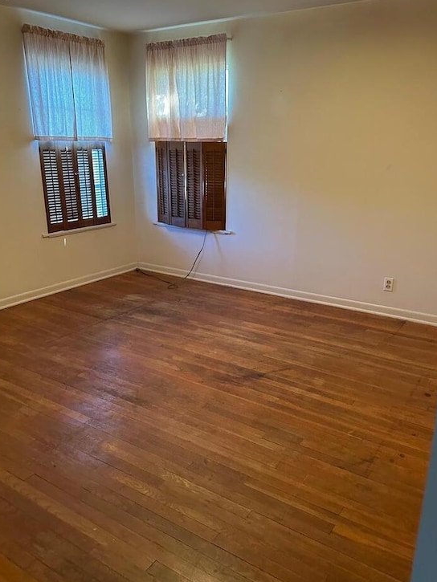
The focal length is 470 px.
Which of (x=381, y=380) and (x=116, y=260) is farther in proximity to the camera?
(x=116, y=260)

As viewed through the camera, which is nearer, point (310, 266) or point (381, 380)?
point (381, 380)

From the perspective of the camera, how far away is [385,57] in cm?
386

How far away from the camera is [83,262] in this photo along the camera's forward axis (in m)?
5.21

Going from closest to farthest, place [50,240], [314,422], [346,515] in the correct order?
[346,515]
[314,422]
[50,240]

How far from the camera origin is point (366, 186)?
4168 mm

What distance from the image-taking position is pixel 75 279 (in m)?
5.16

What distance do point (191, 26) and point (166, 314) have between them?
287 centimetres

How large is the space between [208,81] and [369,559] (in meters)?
4.29

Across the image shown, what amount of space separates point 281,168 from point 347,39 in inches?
47.1

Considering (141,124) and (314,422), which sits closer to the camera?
(314,422)

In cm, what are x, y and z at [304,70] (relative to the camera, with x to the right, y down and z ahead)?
(77, -198, 423)

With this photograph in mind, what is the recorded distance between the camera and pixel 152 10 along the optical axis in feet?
13.5

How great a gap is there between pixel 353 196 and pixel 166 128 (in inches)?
84.6

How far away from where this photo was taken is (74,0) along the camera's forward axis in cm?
383

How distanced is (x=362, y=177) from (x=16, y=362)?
323 cm

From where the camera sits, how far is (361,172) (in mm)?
4171

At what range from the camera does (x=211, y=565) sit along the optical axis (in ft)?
5.67

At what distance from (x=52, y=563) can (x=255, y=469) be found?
97cm

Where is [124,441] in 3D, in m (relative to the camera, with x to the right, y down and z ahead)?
(-0.50, 0.80, 2.46)

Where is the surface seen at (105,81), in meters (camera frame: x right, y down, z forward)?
(-1.19, -2.20, 4.98)

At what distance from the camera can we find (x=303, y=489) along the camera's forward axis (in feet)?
6.95

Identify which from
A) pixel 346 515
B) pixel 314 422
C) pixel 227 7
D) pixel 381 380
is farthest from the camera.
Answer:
pixel 227 7
